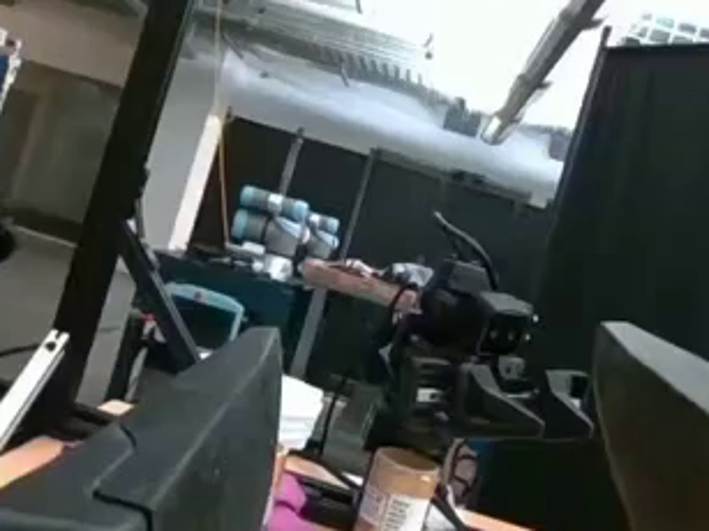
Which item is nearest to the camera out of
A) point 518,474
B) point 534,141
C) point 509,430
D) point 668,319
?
point 509,430

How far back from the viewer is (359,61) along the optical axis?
5.096 m

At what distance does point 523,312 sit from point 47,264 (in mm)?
4670

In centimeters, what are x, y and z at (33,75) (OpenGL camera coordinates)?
(-212.8, 126.4, -489.4)

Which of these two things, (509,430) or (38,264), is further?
(38,264)

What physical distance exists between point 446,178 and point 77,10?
2.720m

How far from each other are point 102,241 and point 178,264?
2.079 m

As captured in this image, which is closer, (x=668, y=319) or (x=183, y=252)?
(x=668, y=319)

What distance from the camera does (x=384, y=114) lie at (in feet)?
16.960

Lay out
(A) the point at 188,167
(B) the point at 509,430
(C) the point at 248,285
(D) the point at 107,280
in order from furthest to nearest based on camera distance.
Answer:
(A) the point at 188,167, (C) the point at 248,285, (D) the point at 107,280, (B) the point at 509,430

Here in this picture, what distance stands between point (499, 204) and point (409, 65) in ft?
3.614

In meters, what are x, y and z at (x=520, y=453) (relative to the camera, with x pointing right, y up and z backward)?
(0.357, -0.402, -1.613)

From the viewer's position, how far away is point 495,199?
473.9 cm

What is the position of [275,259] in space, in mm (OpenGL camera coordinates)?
(-306, 25, -2925)

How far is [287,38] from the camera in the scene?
4.927 m

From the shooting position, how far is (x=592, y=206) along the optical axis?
1.615 metres

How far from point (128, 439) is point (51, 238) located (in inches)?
202.37

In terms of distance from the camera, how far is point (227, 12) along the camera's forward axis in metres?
4.856

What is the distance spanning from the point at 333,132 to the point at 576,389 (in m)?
4.680

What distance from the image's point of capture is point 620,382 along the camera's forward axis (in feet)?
0.316

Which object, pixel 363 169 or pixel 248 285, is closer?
pixel 248 285

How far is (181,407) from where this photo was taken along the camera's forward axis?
78mm

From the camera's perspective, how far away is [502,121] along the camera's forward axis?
483.3cm
